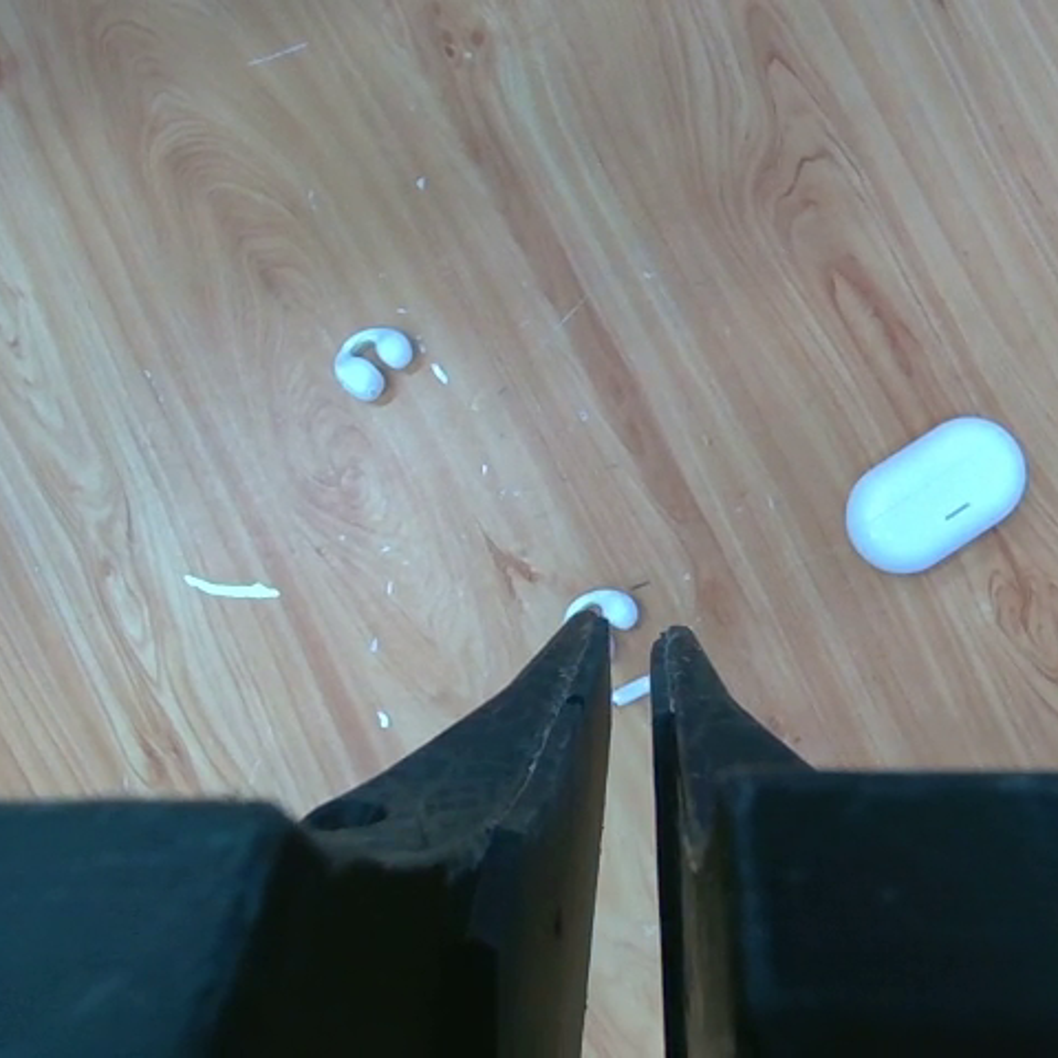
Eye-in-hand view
### From end to end, how long is the white oval pod @ [940, 494]? Report lengths in centimeters. A rough figure will do.
around 7 cm

### The white oval pod @ [940, 494] — how wide is it in reality? Report lengths in centimeters. A rough figure will do.
around 4 cm

